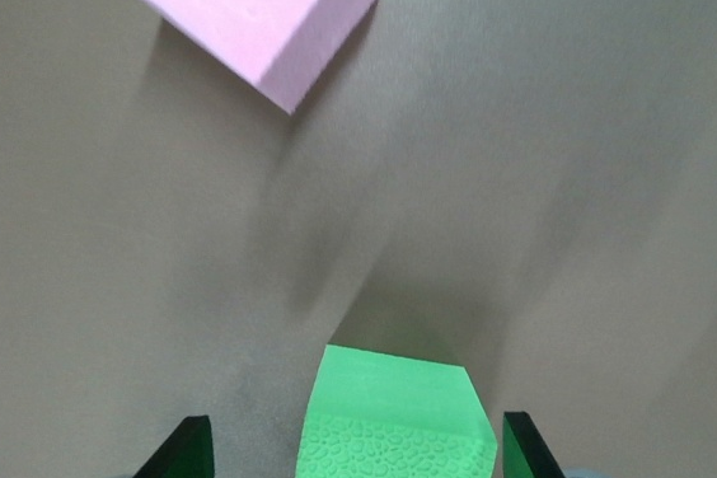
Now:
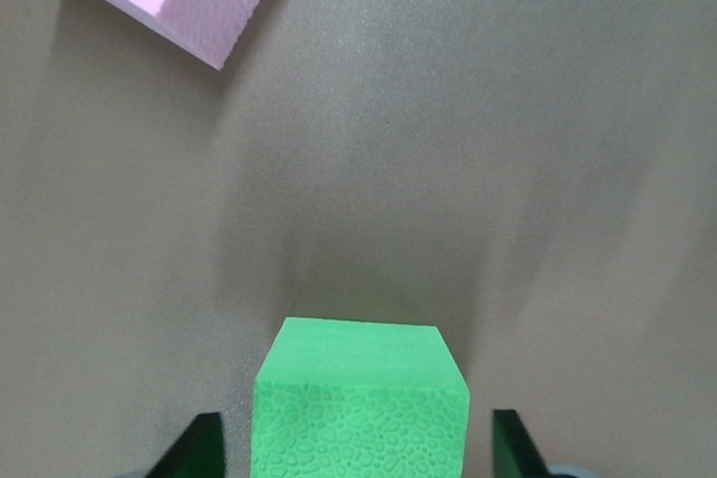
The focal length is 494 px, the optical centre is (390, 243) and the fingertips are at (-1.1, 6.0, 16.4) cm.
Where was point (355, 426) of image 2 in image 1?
[391, 462]
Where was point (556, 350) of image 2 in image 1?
[574, 400]
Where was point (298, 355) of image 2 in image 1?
[341, 387]
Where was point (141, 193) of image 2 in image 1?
[207, 218]
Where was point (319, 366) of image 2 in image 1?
[361, 402]
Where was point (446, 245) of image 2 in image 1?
[481, 293]
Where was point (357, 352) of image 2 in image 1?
[394, 390]
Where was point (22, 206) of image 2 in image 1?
[97, 219]
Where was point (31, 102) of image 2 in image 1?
[118, 128]
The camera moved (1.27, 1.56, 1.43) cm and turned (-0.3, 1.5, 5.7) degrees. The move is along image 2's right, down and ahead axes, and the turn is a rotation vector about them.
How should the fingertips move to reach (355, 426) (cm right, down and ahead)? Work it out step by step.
In image 1: (391, 462)
Lens distortion: small
Without the rotation = (391, 462) rotated by (0.3, -1.5, -5.7) degrees = (400, 458)
Shift in x = 400 − 355 = 45 px
Pixels from centre = 400 − 390 = 10 px
Depth = (focal length × move right − pixels from centre × move ahead) / shift = (494 × 1.27 − 10 × 1.43) / 45 = (627.38 − 14.3) / 45 = 613.08 / 45 = 13.6 cm
Right of the camera = (x − centre x) × depth / focal length = (355 − 390) × 13.6 / 494 = -1.0 cm
Down from the camera = (y − centre y) × depth / focal length = (426 − 243) × 13.6 / 494 = 5.0 cm
Offset = (right, down, depth) − fingertips = (-1.0, 5.0, 13.6) − (-1.1, 6.0, 16.4) = (0.1, -1.0, -2.8) cm
Between the fingers? maybe
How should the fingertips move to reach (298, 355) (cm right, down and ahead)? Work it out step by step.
In image 1: (341, 387)
Lens distortion: small
Without the rotation = (341, 387) rotated by (0.3, -1.5, -5.7) degrees = (342, 389)
Shift in x = 342 − 298 = 44 px
Pixels from centre = 342 − 390 = -48 px
Depth = (focal length × move right − pixels from centre × move ahead) / shift = (494 × 1.27 − (-48) × 1.43) / 44 = (627.38 − (-68.64)) / 44 = 696.02 / 44 = 15.8 cm
Right of the camera = (x − centre x) × depth / focal length = (298 − 390) × 15.8 / 494 = -2.9 cm
Down from the camera = (y − centre y) × depth / focal length = (355 − 243) × 15.8 / 494 = 3.6 cm
Offset = (right, down, depth) − fingertips = (-2.9, 3.6, 15.8) − (-1.1, 6.0, 16.4) = (-1.8, -2.4, -0.6) cm
Between the fingers? no
